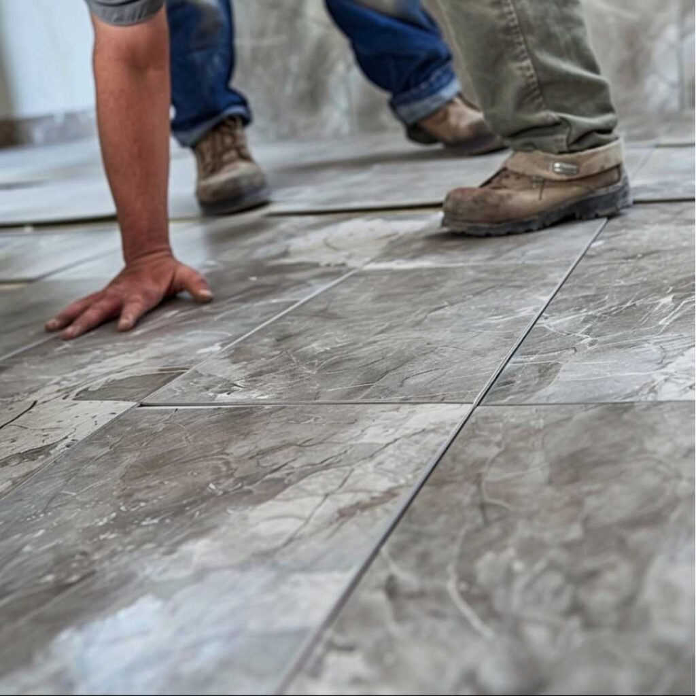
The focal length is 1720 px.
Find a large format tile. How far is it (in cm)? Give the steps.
Location: (381, 341)
Endpoints: (148, 400), (562, 274)
Size in the image = √((562 − 148)² + (400 − 274)²) = 433 px
Actual size ≈ 51.5 cm
Depth = focal length × actual size / size in the image = 1720 × 51.5 / 433 = 204.6 cm
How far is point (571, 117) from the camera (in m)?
2.546
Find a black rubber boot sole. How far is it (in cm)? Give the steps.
Location: (552, 216)
Endpoints: (447, 229), (630, 198)
Size in the image = √((630 − 447)² + (229 − 198)²) = 186 px
Actual size ≈ 27.8 cm
Depth = focal length × actual size / size in the image = 1720 × 27.8 / 186 = 257.1 cm
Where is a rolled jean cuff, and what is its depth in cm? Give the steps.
Location: (209, 125)
Endpoints: (176, 140), (248, 109)
Size in the image = √((248 − 176)² + (140 − 109)²) = 78 px
Actual size ≈ 15.6 cm
Depth = focal length × actual size / size in the image = 1720 × 15.6 / 78 = 344.0 cm
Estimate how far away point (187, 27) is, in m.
3.424
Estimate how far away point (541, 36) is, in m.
2.504
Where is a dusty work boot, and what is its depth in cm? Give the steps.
Location: (541, 192)
Endpoints: (443, 217), (624, 172)
Size in the image = √((624 − 443)² + (217 − 172)²) = 187 px
Actual size ≈ 28.0 cm
Depth = focal length × actual size / size in the image = 1720 × 28.0 / 187 = 257.5 cm
